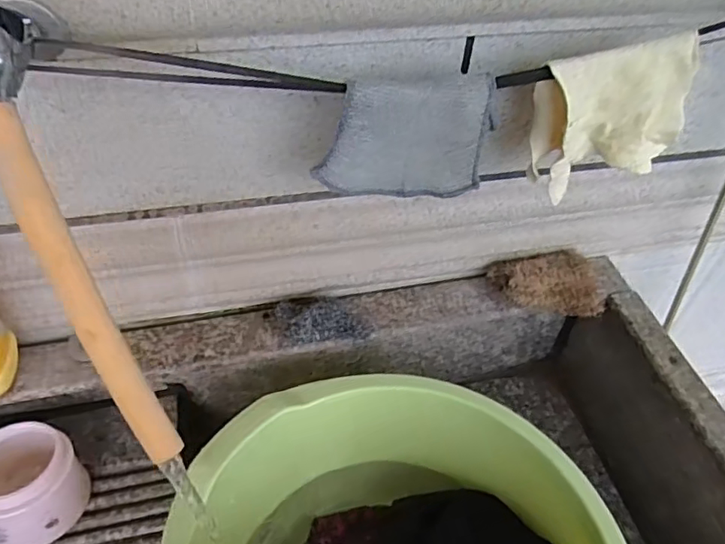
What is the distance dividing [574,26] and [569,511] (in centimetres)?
43.9

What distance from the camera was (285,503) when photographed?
658mm

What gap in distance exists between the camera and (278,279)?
2.062 feet

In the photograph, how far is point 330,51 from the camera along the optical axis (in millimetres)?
464

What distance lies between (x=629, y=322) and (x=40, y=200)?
1.939ft

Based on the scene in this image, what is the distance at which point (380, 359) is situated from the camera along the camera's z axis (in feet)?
2.503

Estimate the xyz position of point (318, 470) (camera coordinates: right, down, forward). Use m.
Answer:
(-0.050, 0.226, 0.667)

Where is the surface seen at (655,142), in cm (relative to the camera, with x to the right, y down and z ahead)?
(25.4, -11.2, 50.8)

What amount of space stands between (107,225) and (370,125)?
10.32 inches

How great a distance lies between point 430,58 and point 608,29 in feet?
0.518

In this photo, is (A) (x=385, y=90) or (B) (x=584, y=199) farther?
(B) (x=584, y=199)

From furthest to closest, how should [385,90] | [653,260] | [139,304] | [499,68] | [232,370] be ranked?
[653,260] > [232,370] > [139,304] > [499,68] > [385,90]

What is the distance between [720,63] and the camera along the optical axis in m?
0.568

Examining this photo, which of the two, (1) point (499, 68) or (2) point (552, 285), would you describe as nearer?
(1) point (499, 68)

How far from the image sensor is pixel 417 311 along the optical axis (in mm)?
664

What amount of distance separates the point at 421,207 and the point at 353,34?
19.7 centimetres

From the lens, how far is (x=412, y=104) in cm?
43.5

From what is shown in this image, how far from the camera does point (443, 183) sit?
0.500 metres

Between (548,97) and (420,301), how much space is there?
282 mm

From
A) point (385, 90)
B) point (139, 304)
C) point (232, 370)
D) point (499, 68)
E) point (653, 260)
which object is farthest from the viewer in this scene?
point (653, 260)

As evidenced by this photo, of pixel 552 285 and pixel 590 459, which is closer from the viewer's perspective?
pixel 552 285

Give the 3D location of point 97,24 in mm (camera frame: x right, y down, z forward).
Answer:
(-176, -164, 389)

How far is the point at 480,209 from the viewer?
60.9 centimetres
